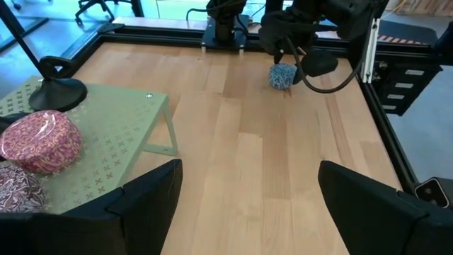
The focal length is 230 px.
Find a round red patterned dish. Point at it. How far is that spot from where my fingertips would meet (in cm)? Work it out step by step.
Where the fingertips would meet: at (249, 169), depth ≈ 11.0 cm
Round red patterned dish: at (39, 141), depth ≈ 21.4 cm
Ahead = object depth − fingertip depth = 21.4 − 11.0 = 10.4 cm
Right of the fingertips ≈ -18.8 cm
Down from the fingertips ≈ -0.8 cm
Straight-line distance = √(ahead² + right² + down²) = √(10.4² + (-18.8)² + (-0.8)²) = 21.5 cm
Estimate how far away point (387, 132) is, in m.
0.464
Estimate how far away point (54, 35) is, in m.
2.443
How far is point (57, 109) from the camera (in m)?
0.291
